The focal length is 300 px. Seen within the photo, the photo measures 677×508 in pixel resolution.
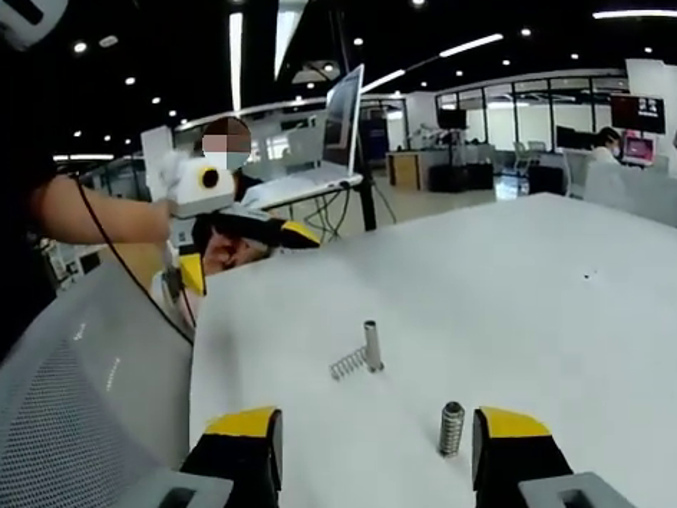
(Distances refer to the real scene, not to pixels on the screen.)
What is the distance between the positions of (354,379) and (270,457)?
0.229m

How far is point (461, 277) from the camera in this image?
453 millimetres

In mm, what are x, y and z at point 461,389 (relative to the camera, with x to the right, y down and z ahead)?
(112, 125, 244)

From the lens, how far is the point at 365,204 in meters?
0.849

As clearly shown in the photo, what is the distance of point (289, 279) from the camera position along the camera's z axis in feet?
1.853

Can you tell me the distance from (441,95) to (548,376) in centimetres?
640.3

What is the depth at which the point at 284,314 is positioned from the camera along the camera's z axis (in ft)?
1.438

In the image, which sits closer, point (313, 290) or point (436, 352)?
point (436, 352)

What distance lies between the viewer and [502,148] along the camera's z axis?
506.0 cm

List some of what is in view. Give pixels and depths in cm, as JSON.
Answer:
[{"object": "sprung pin", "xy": [452, 428], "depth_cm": 16.6}, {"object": "bare pin", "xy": [370, 347], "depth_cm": 28.5}]

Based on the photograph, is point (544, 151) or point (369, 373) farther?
point (544, 151)

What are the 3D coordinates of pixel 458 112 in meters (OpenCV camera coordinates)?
(1.988, -2.489, 4.564)

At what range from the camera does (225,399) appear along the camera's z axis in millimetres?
284

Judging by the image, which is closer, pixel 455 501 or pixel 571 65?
pixel 455 501

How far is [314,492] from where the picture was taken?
0.173 m

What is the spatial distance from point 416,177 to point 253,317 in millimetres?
4968

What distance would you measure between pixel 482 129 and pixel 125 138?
688.8 centimetres

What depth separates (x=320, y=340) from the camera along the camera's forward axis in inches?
14.30
